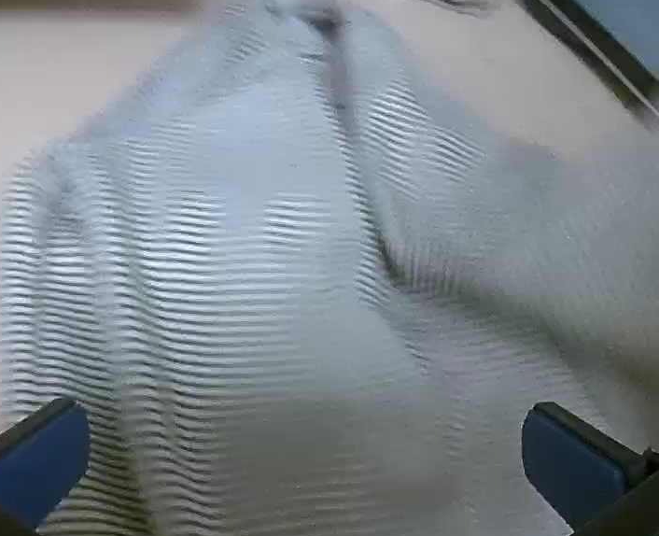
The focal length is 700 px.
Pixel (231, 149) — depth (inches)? The camera is 11.3 in from pixel (231, 149).
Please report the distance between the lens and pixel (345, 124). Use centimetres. The camera is 32.5 cm from pixel (345, 124).
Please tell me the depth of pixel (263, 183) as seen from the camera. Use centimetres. 27.5 cm.
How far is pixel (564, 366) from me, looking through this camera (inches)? That's 10.9 in.
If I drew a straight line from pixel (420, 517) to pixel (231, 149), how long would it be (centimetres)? Close to 16.4 cm.
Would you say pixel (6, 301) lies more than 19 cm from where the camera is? Yes
